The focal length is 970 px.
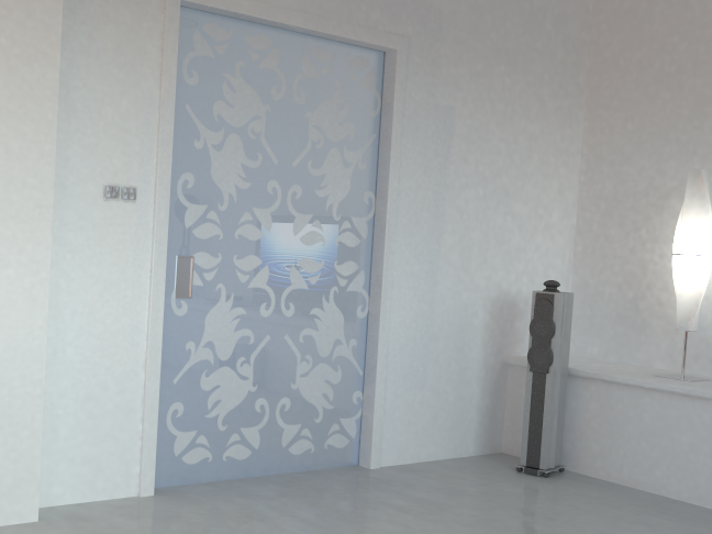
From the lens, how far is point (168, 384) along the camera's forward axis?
16.4ft

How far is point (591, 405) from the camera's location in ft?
19.7

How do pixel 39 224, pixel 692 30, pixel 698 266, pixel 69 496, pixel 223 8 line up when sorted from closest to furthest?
pixel 39 224
pixel 69 496
pixel 223 8
pixel 698 266
pixel 692 30

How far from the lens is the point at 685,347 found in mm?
5884

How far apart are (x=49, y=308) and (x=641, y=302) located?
3851 mm

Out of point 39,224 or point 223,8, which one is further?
point 223,8

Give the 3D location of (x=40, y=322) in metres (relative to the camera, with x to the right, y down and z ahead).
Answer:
(-1.39, 0.24, 4.22)

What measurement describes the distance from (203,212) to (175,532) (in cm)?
167

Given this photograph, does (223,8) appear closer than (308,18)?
Yes

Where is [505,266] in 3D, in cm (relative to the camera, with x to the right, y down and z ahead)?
(98, 0, 646)

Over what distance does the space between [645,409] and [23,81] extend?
12.6 feet

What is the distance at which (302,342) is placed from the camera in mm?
5530

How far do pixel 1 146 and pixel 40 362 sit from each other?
3.11 feet

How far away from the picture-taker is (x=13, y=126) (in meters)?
4.11

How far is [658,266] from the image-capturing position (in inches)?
251

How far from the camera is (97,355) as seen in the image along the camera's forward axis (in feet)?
15.2

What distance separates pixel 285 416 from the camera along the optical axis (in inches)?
216

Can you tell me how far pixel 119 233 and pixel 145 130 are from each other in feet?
1.71

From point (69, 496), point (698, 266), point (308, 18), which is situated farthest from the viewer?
point (698, 266)

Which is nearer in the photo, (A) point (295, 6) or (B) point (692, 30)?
(A) point (295, 6)

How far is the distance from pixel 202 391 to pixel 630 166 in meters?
3.29

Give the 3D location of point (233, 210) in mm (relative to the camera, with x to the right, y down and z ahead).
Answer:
(-654, -302, 5184)

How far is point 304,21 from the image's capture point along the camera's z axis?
528cm
